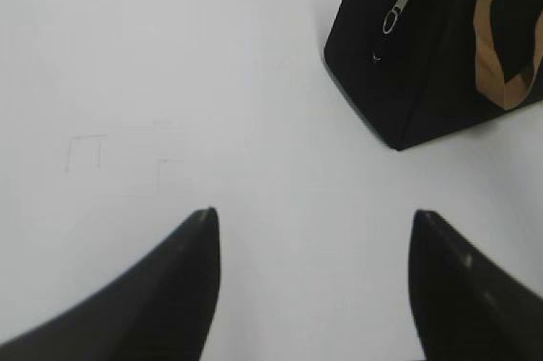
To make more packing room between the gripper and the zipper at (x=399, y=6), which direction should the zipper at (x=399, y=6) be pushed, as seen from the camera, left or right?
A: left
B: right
B
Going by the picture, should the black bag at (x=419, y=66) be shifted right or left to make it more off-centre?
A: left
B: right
B
